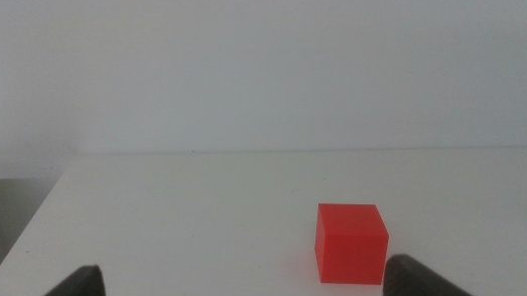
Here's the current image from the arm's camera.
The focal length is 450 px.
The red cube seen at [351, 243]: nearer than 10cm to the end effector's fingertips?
No.
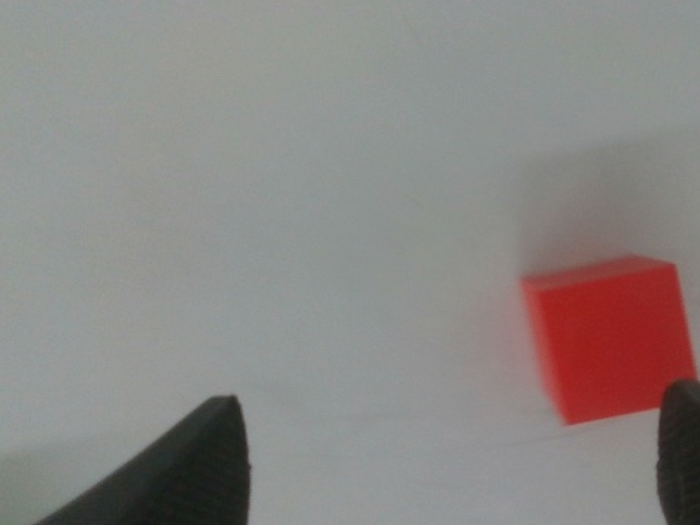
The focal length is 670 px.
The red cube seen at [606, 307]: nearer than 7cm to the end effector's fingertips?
No.
